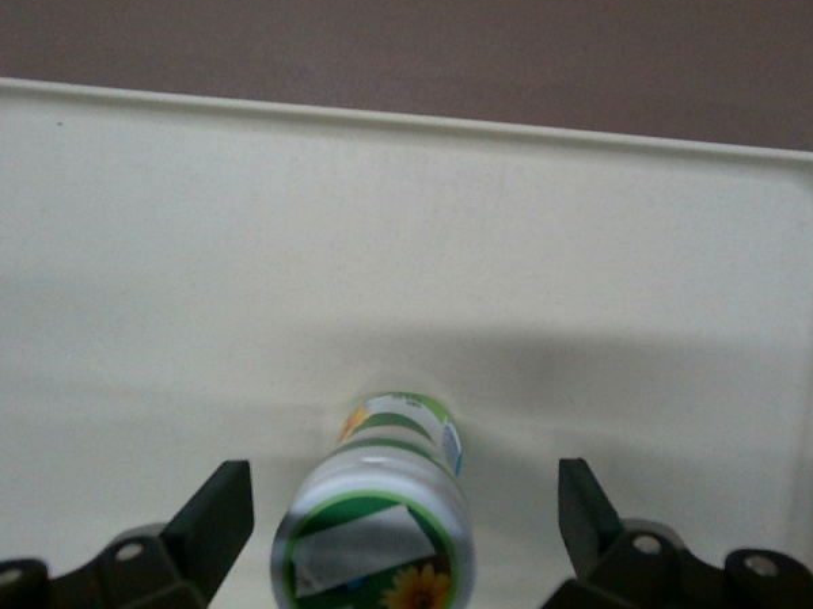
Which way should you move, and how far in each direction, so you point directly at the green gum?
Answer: left: 0.7cm, down: 1.2cm
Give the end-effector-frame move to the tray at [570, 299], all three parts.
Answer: right: 6.3cm, up: 3.9cm, forward: 6.7cm
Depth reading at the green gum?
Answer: 13.7cm
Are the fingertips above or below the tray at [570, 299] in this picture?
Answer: below
